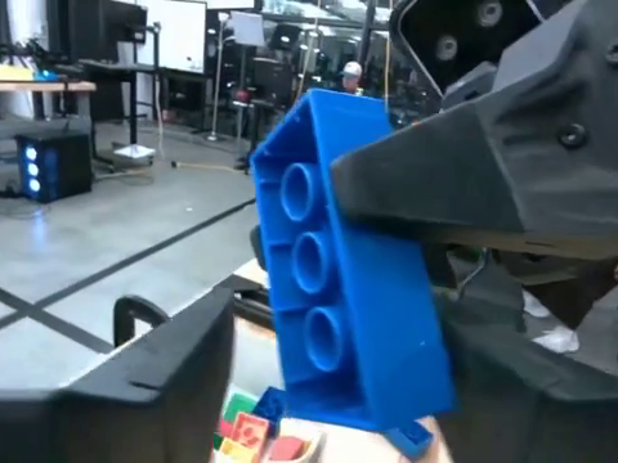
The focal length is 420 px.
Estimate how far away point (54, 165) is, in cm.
320.0
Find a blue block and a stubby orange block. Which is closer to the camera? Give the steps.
Blue block: at (366, 368), depth ≈ 7.8 cm
Stubby orange block: at (251, 426), depth ≈ 42.4 cm
Depths: 7.8 < 42.4
Answer: blue block
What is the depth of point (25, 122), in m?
3.247
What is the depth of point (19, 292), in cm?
211.9
